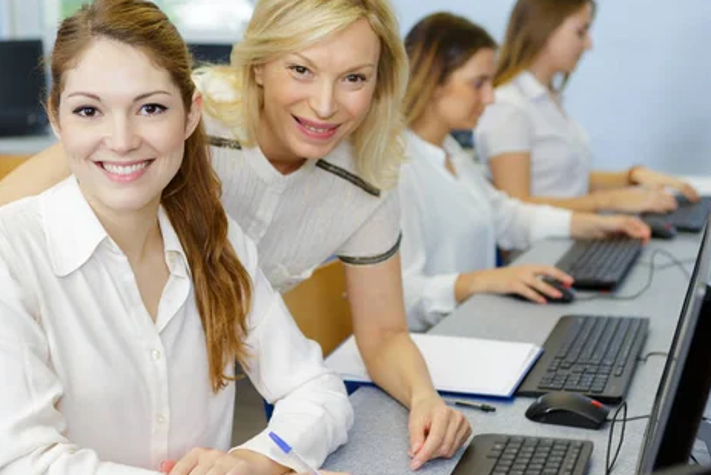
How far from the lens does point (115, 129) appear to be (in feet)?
3.85

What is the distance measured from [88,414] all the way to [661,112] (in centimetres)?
333

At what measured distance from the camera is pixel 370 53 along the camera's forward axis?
149 cm

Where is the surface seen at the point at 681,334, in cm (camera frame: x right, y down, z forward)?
(27, 8, 86)

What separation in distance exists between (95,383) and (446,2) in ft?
10.8

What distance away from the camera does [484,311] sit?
6.59ft

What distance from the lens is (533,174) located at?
325 cm

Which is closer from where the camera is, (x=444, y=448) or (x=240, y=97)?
(x=444, y=448)

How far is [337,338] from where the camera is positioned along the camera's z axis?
6.60 ft

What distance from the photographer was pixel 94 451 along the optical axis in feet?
3.79

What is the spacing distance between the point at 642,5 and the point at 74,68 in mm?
3245

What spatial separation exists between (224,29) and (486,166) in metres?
1.90

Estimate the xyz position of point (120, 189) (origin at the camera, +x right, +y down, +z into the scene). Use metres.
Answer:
(-0.27, -0.05, 1.20)

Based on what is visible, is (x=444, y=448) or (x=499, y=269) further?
(x=499, y=269)

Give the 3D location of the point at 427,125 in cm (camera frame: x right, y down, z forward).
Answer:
(18, -28, 257)

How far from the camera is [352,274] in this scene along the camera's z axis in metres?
1.66

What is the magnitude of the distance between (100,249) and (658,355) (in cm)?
95

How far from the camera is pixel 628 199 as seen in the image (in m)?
3.07

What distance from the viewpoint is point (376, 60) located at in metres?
1.52

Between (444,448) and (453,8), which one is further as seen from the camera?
(453,8)

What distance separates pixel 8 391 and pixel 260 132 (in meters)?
0.66

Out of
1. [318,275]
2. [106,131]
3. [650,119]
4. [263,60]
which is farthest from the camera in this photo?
[650,119]

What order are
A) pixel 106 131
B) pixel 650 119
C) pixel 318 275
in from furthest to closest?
pixel 650 119
pixel 318 275
pixel 106 131
